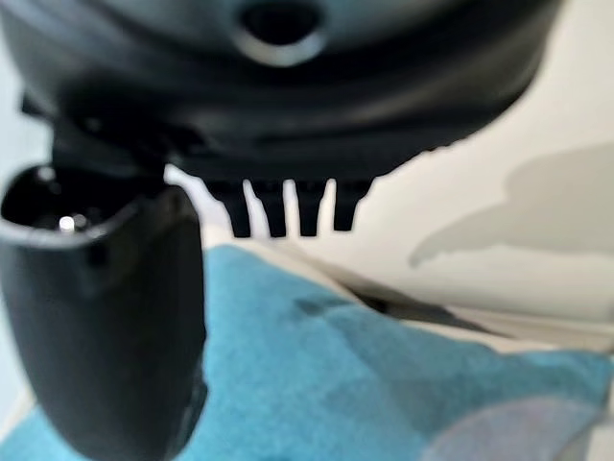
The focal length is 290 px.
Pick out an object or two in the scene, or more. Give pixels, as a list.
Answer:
- teal cloth [384, 385]

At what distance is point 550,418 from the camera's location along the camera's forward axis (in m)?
0.166

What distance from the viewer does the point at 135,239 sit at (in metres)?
0.064

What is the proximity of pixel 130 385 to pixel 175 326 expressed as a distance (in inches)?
0.71

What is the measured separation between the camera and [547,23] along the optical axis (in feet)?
0.152

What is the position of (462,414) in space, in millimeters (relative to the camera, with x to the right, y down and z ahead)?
(95, 105, 175)

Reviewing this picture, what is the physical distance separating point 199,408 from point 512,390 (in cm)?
18.2

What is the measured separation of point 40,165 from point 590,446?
10.47 inches

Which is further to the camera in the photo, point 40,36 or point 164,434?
point 164,434

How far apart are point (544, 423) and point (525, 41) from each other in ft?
0.686

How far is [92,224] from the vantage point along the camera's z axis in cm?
6.3

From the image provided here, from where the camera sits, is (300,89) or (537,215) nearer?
(300,89)

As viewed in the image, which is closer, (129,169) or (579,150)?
(129,169)

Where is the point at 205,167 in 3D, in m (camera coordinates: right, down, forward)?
(-0.024, -0.018, 0.070)

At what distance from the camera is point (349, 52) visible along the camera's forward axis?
0.046 metres

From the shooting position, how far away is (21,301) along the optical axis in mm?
61

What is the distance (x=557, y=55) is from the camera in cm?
14.7

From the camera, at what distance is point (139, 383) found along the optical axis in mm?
78
